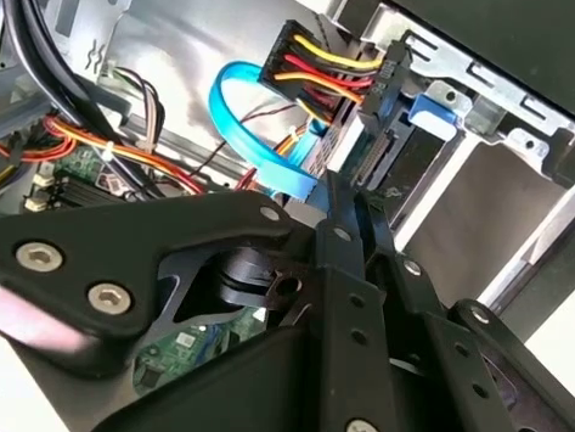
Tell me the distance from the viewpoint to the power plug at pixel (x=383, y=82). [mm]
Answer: Roughly 141mm
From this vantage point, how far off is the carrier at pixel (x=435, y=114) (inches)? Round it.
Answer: Roughly 7in
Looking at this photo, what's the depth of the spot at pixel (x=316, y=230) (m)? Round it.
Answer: Roughly 0.12m
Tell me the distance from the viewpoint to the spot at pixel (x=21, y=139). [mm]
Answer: Roughly 289mm
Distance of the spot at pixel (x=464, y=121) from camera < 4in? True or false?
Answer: False
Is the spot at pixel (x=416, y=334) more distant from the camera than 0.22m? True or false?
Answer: False
